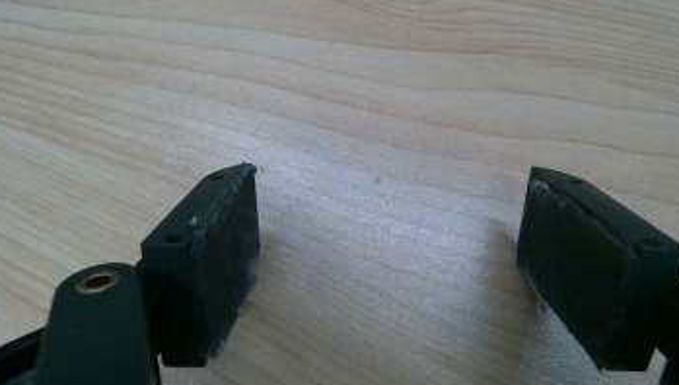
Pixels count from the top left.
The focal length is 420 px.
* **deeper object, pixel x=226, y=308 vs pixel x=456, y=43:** Pixel x=456, y=43
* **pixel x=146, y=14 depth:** 15 cm
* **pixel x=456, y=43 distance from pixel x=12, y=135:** 14 cm
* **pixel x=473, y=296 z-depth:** 10 cm
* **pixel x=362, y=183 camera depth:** 11 cm
